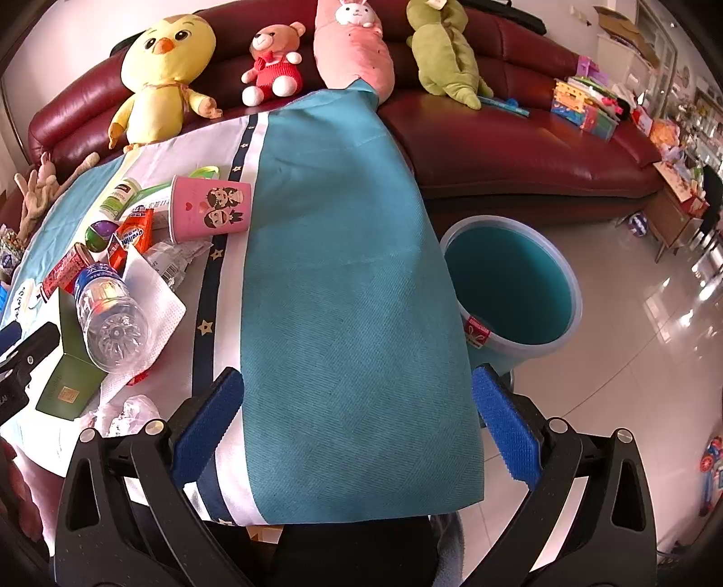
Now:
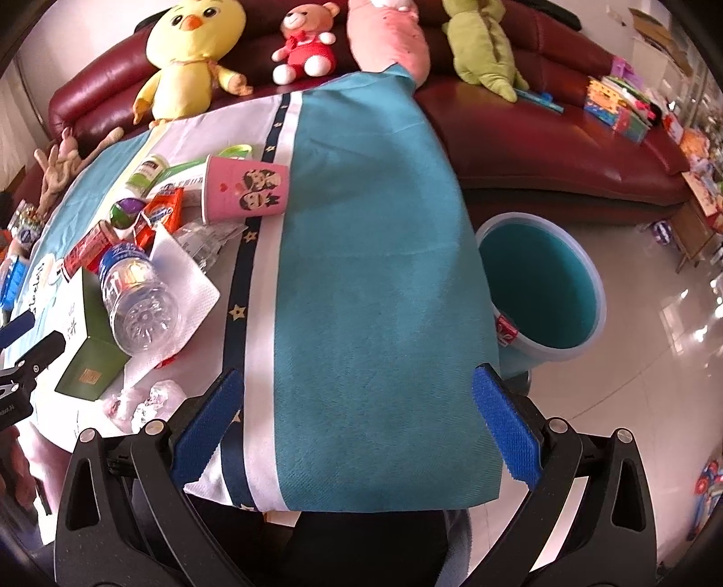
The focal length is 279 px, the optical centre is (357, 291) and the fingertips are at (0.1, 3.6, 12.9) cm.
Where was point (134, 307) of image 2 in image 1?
[105, 323]
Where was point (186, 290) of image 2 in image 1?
[155, 307]
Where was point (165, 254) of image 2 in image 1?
[135, 273]
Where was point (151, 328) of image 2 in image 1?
[122, 344]
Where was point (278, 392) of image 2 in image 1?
[246, 402]
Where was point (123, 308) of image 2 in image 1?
[96, 324]
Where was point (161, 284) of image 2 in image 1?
[131, 301]
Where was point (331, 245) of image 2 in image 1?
[293, 258]
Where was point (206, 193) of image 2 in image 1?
[172, 213]
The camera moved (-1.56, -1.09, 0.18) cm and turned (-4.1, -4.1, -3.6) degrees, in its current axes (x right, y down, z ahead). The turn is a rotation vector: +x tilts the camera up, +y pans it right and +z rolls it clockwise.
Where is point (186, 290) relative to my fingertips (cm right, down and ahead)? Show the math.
In image 1: (155, 307)
Lens distortion: noticeable, but triangulation still works here
With the camera's turn undone = (155, 307) rotated by (4.1, 4.1, 3.6) degrees = (184, 275)
Shift in y = 275 - 290 = -15 px
Pixels from centre = 275 - 291 = -16 px
Depth = (focal length × move down - pixels from centre × move ahead) / shift = (279 × (-1.09) - (-16) × 0.18) / (-15) = (-304.11 - (-2.88)) / (-15) = -301.23 / (-15) = 20.1 cm
Right of the camera ≈ -14.2 cm
Down from the camera ≈ -0.1 cm
From the fingertips = (right, down, depth) - fingertips = (-14.2, -0.1, 20.1) - (0.1, 3.6, 12.9) = (-14.3, -3.7, 7.2) cm
If I closed now, would that point be between the fingertips? no
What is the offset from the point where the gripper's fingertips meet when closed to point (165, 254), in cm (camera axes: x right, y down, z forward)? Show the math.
In image 1: (135, 273)
Lens distortion: too large to triangulate
Estimated depth ≈ 21.9 cm
Right of the camera ≈ -18.5 cm
Down from the camera ≈ -3.6 cm
From the fingertips = (right, down, depth) - fingertips = (-18.5, -3.6, 21.9) - (0.1, 3.6, 12.9) = (-18.6, -7.2, 9.0) cm
If I closed now, would that point be between the fingertips? no
